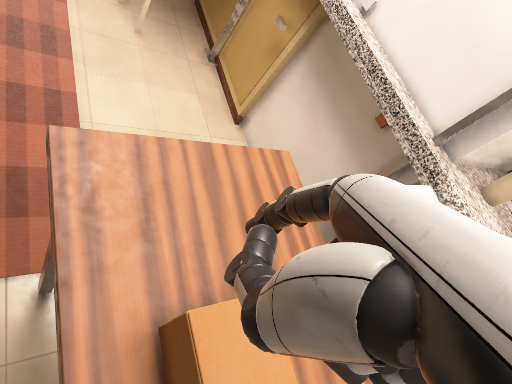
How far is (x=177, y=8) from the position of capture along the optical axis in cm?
221.6

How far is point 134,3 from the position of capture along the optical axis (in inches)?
78.06

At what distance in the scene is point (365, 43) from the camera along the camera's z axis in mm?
1175

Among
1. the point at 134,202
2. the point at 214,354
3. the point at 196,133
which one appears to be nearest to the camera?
the point at 214,354

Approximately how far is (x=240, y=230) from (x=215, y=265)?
3.49 inches

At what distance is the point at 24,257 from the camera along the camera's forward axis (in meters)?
1.03

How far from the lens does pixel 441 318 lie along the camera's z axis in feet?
0.26

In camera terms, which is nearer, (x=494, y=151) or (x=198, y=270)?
(x=198, y=270)

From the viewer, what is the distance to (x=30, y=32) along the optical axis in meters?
1.46

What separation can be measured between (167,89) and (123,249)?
150.9 cm

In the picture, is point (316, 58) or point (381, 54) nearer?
point (381, 54)

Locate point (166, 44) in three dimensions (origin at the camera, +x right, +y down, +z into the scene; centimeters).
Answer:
(-54.9, -90.4, 196.3)

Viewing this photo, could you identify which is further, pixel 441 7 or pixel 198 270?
pixel 441 7

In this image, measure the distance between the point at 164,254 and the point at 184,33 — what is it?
2025 mm

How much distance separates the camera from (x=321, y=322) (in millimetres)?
104

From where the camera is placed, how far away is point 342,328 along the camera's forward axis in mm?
99

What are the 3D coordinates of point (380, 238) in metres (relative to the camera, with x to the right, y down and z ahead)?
(0.043, 0.016, 0.111)

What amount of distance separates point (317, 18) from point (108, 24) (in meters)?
1.15

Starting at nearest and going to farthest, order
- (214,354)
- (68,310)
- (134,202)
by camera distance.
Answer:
(214,354) < (68,310) < (134,202)

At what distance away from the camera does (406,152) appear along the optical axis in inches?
41.11

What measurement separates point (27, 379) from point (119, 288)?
2.573 feet

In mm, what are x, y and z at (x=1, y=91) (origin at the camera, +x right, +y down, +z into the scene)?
(-996, -393, 1253)

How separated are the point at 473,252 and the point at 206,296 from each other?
449 mm
